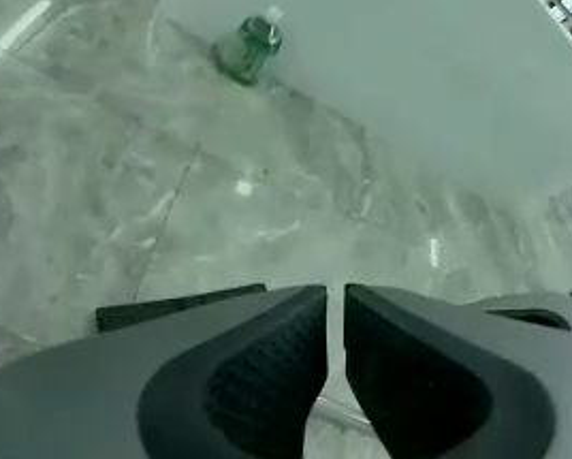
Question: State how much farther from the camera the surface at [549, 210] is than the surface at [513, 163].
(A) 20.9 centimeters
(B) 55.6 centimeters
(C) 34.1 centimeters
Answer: (B) 55.6 centimeters

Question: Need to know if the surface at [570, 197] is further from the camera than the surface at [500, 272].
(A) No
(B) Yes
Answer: (B) Yes

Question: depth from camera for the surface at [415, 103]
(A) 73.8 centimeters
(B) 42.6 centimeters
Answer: (A) 73.8 centimeters

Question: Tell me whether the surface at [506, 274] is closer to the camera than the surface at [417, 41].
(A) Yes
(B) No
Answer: (B) No

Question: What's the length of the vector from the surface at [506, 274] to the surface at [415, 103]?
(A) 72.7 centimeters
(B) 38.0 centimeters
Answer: (A) 72.7 centimeters

